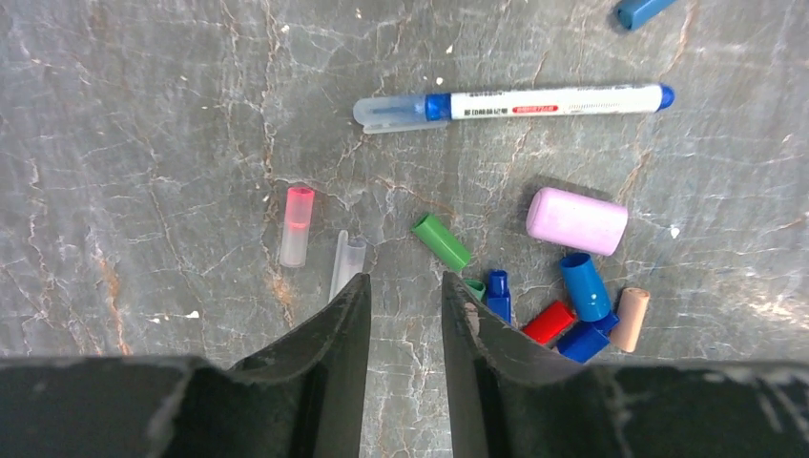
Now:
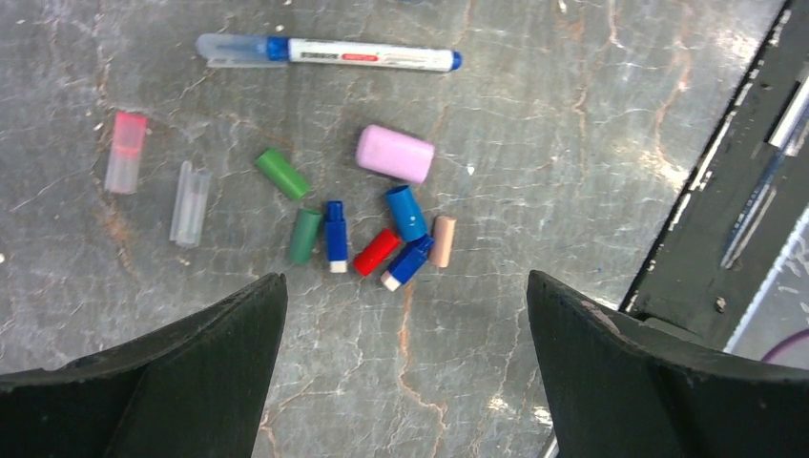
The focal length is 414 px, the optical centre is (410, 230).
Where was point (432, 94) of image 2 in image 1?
[626, 141]
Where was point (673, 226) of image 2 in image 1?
out of view
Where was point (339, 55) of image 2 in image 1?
[509, 109]
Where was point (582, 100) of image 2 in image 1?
out of view
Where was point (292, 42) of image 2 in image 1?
[454, 99]
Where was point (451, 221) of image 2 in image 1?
[644, 298]
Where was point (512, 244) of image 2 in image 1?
[729, 324]
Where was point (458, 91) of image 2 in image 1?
[664, 134]
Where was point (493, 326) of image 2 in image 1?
hidden
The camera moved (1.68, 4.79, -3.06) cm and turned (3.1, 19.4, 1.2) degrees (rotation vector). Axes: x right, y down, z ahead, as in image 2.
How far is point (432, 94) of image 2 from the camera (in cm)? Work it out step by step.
Same point in image 1: (626, 141)
Lens distortion: small
Corrected for the turn = (626, 141) rotated by (-3.1, -19.4, -1.2) degrees = (467, 170)
Shift in y = 170 - 94 = 76 px
Pixels from centre = 170 - 230 = -60 px
Depth = (focal length · move down - pixels from centre · move ahead) / shift = (414 · 4.79 - (-60) · (-3.06)) / 76 = (1983.06 - 183.6) / 76 = 1799.46 / 76 = 23.7 cm
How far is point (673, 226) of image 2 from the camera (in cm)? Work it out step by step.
Same point in image 1: out of view, so can't triangulate
Depth by eye ≈ 30.7 cm
